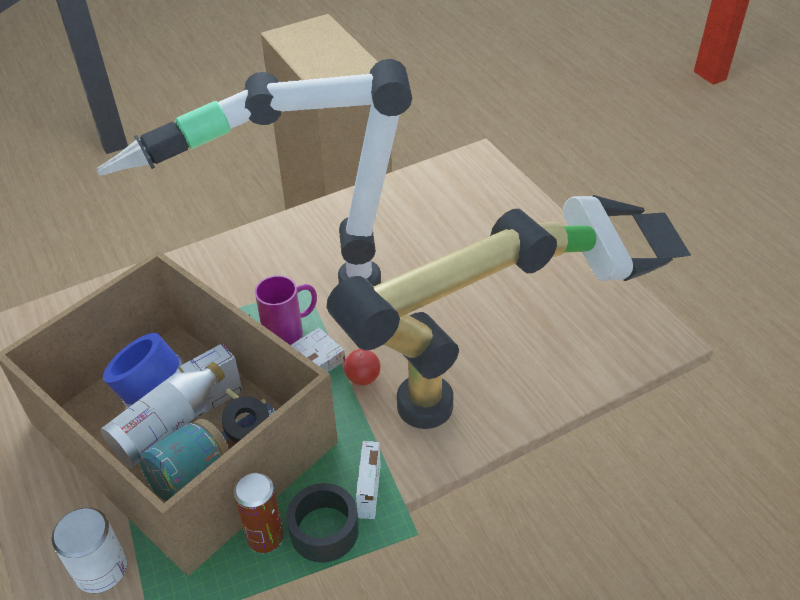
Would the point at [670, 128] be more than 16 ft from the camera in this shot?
no
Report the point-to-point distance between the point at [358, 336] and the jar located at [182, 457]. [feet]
1.0 ft
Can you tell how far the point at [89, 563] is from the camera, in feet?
3.8 ft
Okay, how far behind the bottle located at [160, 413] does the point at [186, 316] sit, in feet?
0.9 ft
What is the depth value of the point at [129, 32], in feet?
13.6 ft
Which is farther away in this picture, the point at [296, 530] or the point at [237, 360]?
the point at [237, 360]
